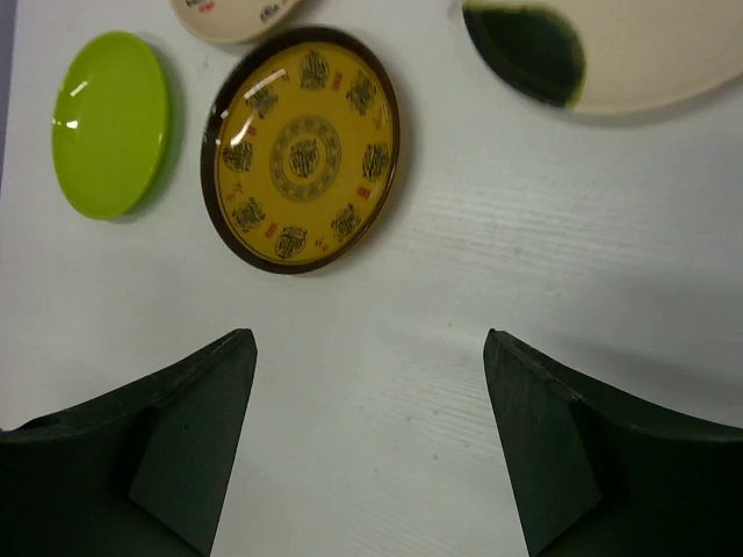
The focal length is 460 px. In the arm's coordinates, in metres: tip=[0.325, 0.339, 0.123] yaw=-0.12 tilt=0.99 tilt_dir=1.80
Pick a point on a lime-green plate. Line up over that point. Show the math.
Lime-green plate: at (109, 124)
Where the gripper would land: (465, 323)
Offset right in the image: about -0.298 m
Offset up in the image: about 0.163 m
Image right, in the arm's axes = (cos(yaw), sin(yaw)) = (cos(-0.12), sin(-0.12)) = (0.993, -0.120)
Image up, in the arm's axes = (-sin(yaw), cos(yaw)) = (0.120, 0.993)
Move = offset right * image right + offset up * image up = -0.298 * (0.993, -0.120) + 0.163 * (0.120, 0.993) = (-0.276, 0.198) m
New position = tip + move = (0.325, 0.339) + (-0.276, 0.198) = (0.049, 0.537) m
Distance to move = sqrt((-0.276)^2 + 0.198^2) = 0.340 m
Lined up before moving (within 0.02 m)? 0.340 >= 0.02, so no
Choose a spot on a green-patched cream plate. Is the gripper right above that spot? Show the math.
Green-patched cream plate: at (615, 48)
Where the gripper would land: (465, 323)
Offset right in the image: about 0.076 m
Offset up in the image: about 0.128 m
Image right, in the arm's axes = (cos(yaw), sin(yaw)) = (cos(-0.12), sin(-0.12)) = (0.993, -0.120)
Image up, in the arm's axes = (-sin(yaw), cos(yaw)) = (0.120, 0.993)
Move = offset right * image right + offset up * image up = 0.076 * (0.993, -0.120) + 0.128 * (0.120, 0.993) = (0.091, 0.118) m
New position = tip + move = (0.325, 0.339) + (0.091, 0.118) = (0.416, 0.457) m
Distance to move = sqrt(0.091^2 + 0.118^2) = 0.149 m
Lined up (within 0.02 m)? 0.149 >= 0.02, so no
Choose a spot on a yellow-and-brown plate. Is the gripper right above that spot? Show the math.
Yellow-and-brown plate: at (304, 151)
Where the gripper would land: (465, 323)
Offset right in the image: about -0.099 m
Offset up in the image: about 0.107 m
Image right, in the arm's axes = (cos(yaw), sin(yaw)) = (cos(-0.12), sin(-0.12)) = (0.993, -0.120)
Image up, in the arm's axes = (-sin(yaw), cos(yaw)) = (0.120, 0.993)
Move = offset right * image right + offset up * image up = -0.099 * (0.993, -0.120) + 0.107 * (0.120, 0.993) = (-0.085, 0.118) m
New position = tip + move = (0.325, 0.339) + (-0.085, 0.118) = (0.240, 0.457) m
Distance to move = sqrt((-0.085)^2 + 0.118^2) = 0.145 m
Lined up (within 0.02 m)? 0.145 >= 0.02, so no
